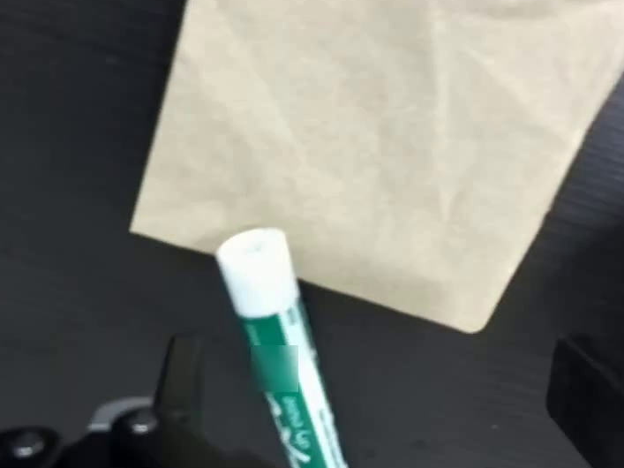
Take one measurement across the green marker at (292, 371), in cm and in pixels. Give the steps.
Actual size ≈ 1.6 cm
Opposite edges: (259, 380), (316, 365)
Size in the image = √((316 - 259)² + (380 - 365)²) = 59 px
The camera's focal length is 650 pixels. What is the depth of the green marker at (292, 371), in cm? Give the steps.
Distance = focal length × actual size / size in the image = 650 × 1.6 / 59 = 17.6 cm
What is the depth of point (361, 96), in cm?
16.2
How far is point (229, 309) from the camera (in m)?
0.194
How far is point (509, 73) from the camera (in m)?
0.161
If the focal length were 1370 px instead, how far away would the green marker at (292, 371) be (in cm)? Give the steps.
Distance = focal length × actual size / size in the image = 1370 × 1.6 / 59 = 37.2 cm
